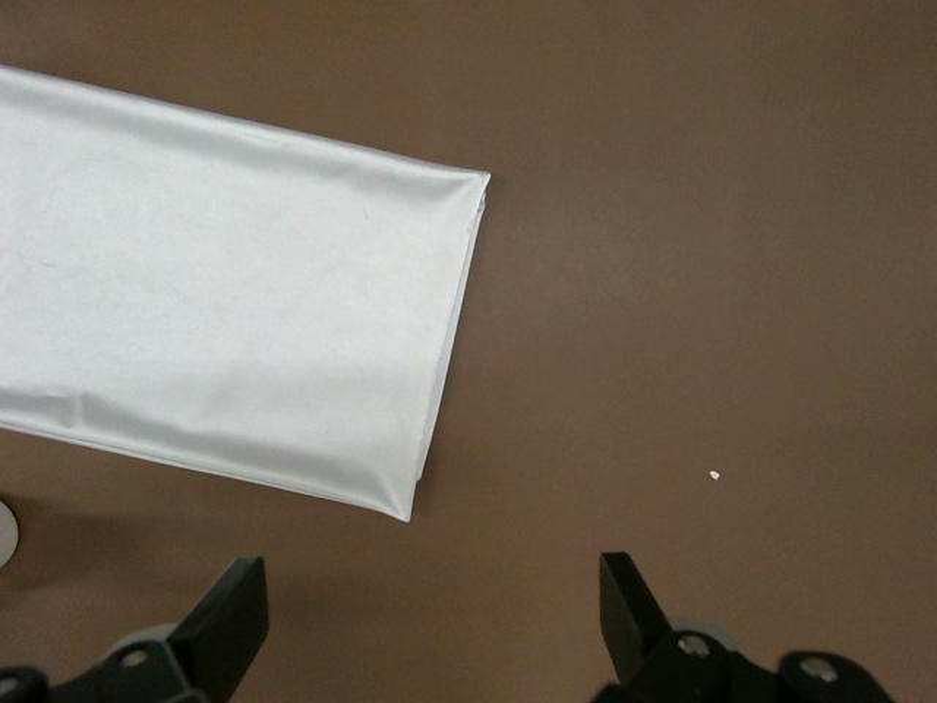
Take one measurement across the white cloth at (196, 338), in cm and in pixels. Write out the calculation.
Actual size ≈ 34.8 cm
Edge pixels: (169, 463), (245, 121)
Apparent size = sqrt((245 - 169)^2 + (463 - 121)^2) = 350 px
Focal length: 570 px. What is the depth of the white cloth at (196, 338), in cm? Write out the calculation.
Depth = focal length * actual size / apparent size = 570 * 34.8 / 350 = 56.7 cm
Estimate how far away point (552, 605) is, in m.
0.586
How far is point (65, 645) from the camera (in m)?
0.589
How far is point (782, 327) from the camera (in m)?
0.568
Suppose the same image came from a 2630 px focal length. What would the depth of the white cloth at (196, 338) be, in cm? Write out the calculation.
Depth = focal length * actual size / apparent size = 2630 * 34.8 / 350 = 261.5 cm
